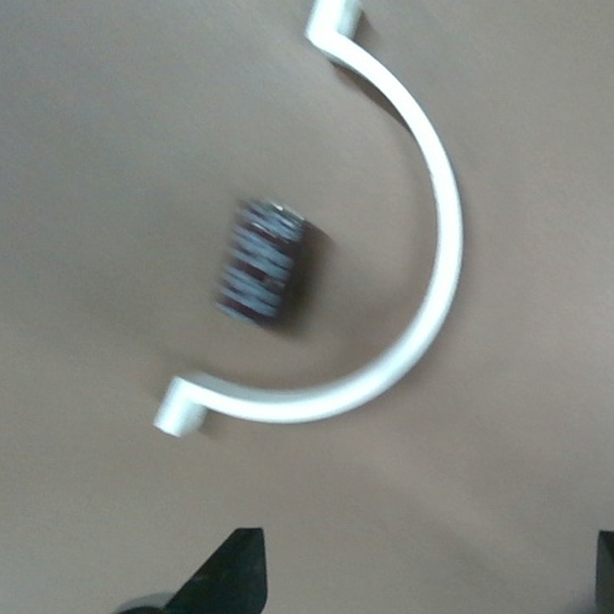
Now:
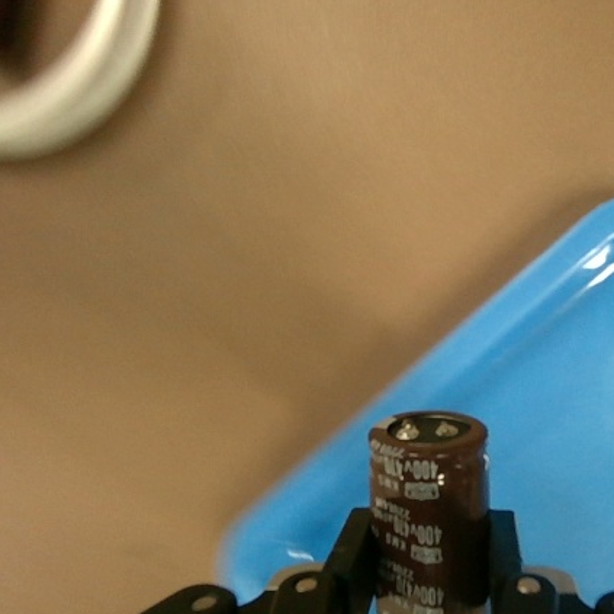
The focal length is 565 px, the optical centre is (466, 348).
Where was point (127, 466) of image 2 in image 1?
out of view
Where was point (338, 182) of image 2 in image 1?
[613, 424]
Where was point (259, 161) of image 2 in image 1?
[540, 408]
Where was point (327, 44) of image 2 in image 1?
[611, 305]
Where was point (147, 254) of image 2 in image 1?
[428, 489]
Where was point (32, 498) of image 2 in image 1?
out of view
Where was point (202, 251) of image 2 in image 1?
[481, 486]
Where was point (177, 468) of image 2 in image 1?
out of view
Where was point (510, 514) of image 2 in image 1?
on the gripper
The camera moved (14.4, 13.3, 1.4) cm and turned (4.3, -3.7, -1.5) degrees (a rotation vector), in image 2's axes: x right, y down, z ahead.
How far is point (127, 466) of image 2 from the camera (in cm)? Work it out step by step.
In image 1: out of view, so can't triangulate
Depth ≈ 27.2 cm
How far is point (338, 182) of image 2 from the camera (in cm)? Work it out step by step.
In image 1: (613, 424)
Lens distortion: small
With the camera's turn undone = (613, 424) rotated by (-4.3, 3.7, 1.5) degrees = (652, 474)
Disparity in x = 652 - 338 = 314 px
Pixels from centre = 652 - 466 = 186 px
Depth = (focal length × move right - pixels from centre × move ahead) / disparity = (565 × 14.4 - 186 × 1.4) / 314 = (8136 - 260.4) / 314 = 7875.6 / 314 = 25.1 cm
